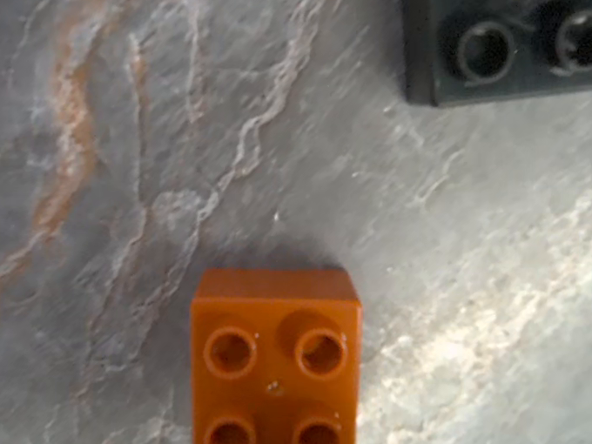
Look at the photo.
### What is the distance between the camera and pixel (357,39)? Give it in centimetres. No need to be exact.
12 cm

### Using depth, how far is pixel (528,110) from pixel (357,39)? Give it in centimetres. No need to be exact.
4 cm

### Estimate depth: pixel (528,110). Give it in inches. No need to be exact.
5 in

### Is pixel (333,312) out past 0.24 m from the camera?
no

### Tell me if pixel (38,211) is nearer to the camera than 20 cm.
yes

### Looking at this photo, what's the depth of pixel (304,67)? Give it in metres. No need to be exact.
0.12 m

